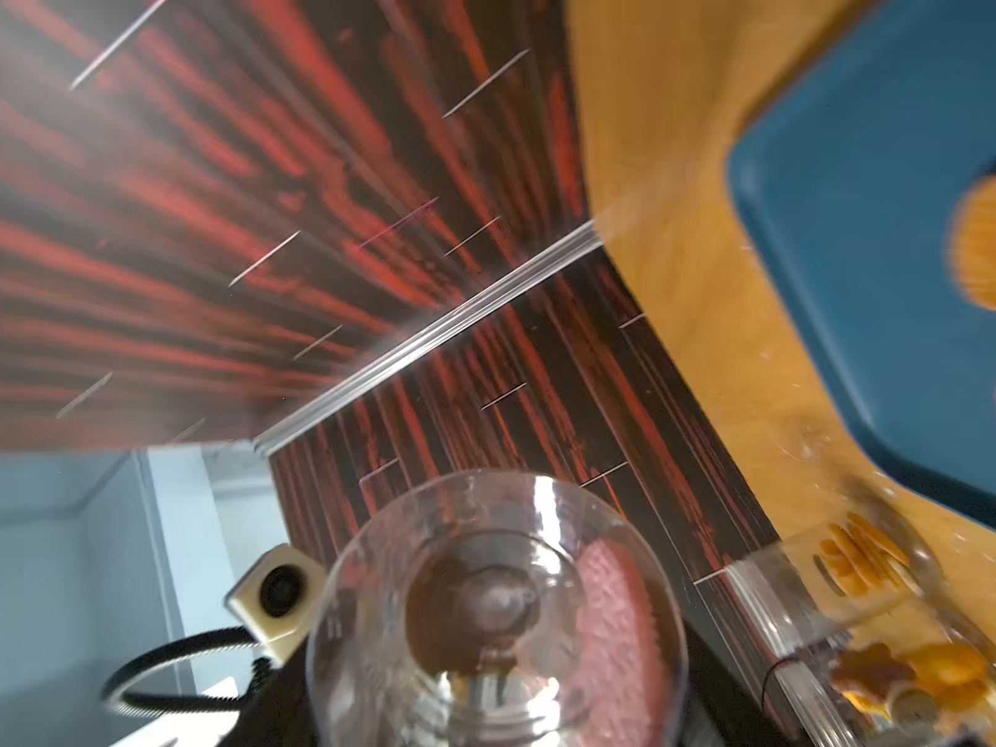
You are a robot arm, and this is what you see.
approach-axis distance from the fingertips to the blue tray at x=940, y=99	105 mm
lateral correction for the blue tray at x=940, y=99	right
